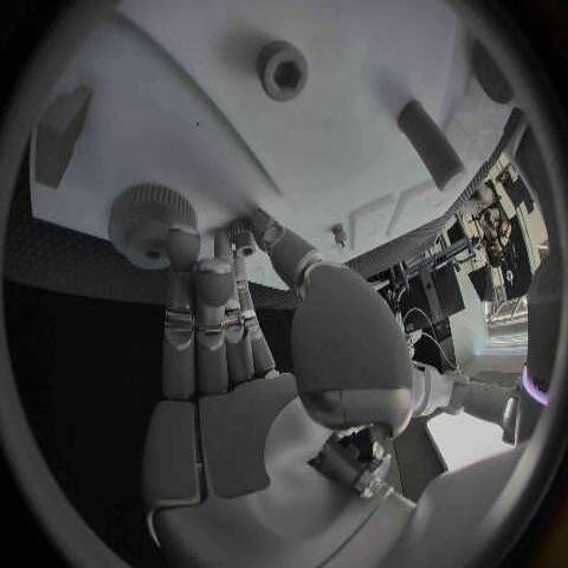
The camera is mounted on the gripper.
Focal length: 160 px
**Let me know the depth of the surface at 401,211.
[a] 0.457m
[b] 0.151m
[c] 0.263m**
[b] 0.151m

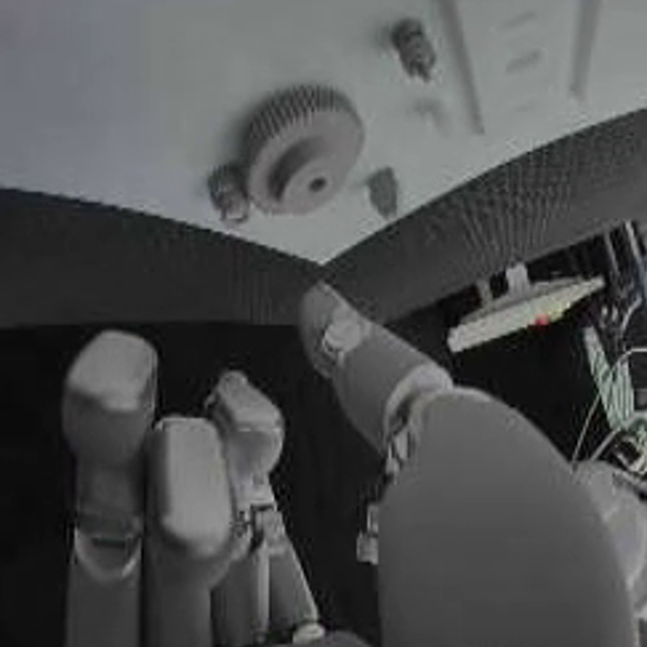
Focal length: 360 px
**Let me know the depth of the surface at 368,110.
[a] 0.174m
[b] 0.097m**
[a] 0.174m

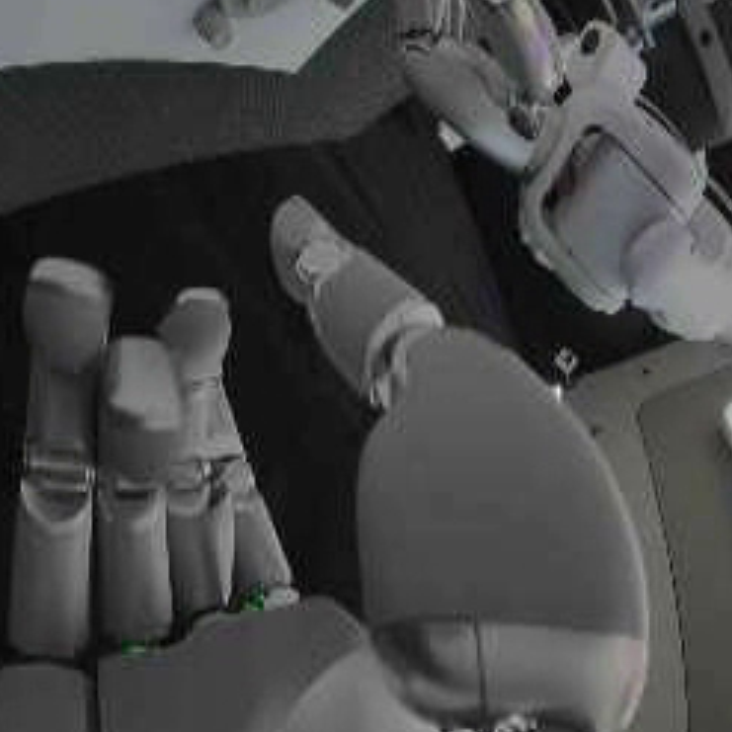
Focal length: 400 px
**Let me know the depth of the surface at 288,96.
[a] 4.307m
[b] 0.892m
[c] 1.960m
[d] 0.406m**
[d] 0.406m

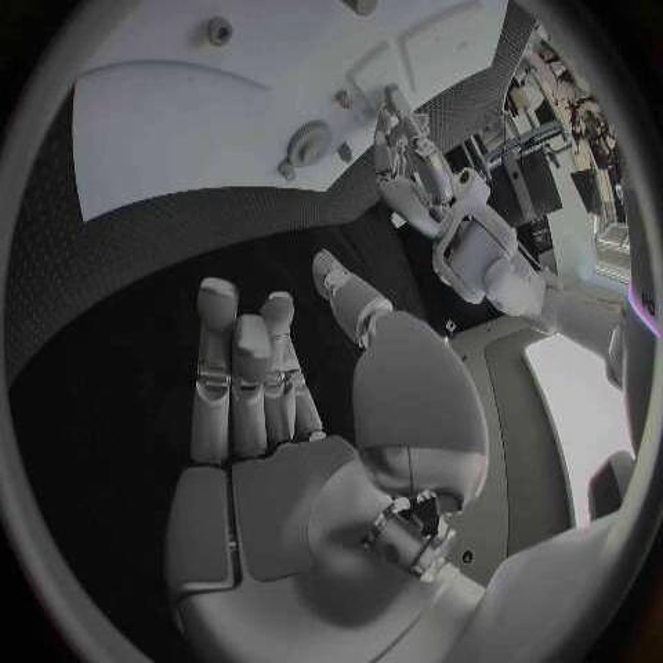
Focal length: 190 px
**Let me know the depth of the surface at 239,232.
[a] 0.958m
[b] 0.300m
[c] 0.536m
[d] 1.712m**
[b] 0.300m

